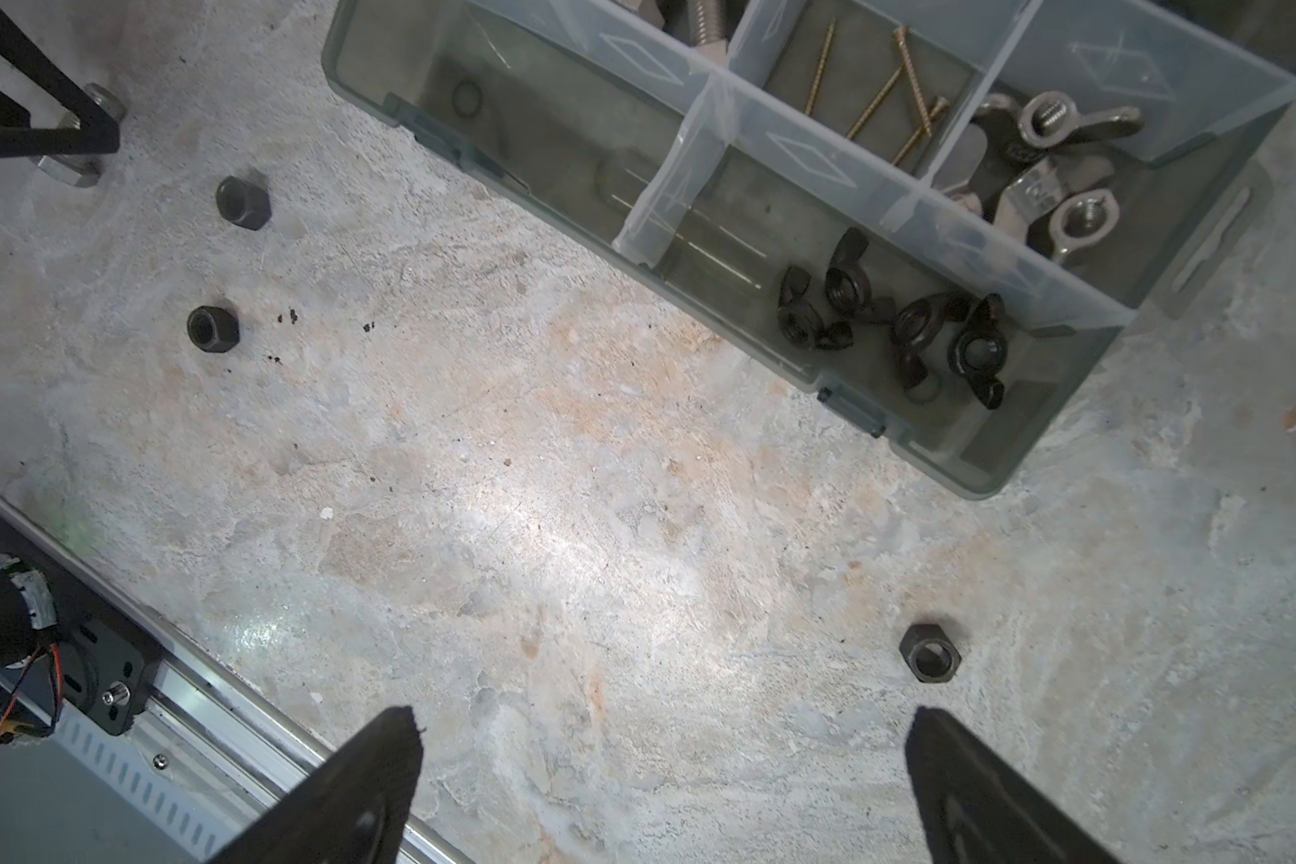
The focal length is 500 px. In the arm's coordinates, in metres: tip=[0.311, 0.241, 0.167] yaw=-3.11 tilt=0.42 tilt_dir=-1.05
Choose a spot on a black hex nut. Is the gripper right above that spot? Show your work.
Black hex nut: pixel (930, 653)
Where the gripper would land: (719, 530)
Gap right in the picture: about 0.096 m
Gap up in the picture: about -0.049 m
Picture right, in the arm's axes = (cos(yaw), sin(yaw)) = (cos(-3.11), sin(-3.11)) = (-1.000, -0.032)
Picture up, in the arm's axes = (-sin(yaw), cos(yaw)) = (0.032, -1.000)
Move = gap right * picture right + gap up * picture up = 0.096 * (-1.000, -0.032) + (-0.049) * (0.032, -1.000) = (-0.098, 0.046) m
Goal = tip + move = (0.311, 0.241) + (-0.098, 0.046) = (0.213, 0.287) m
Distance to move = sqrt((-0.098)^2 + 0.046^2) = 0.108 m
Lined up (within 0.02 m)? 0.108 >= 0.02, so no
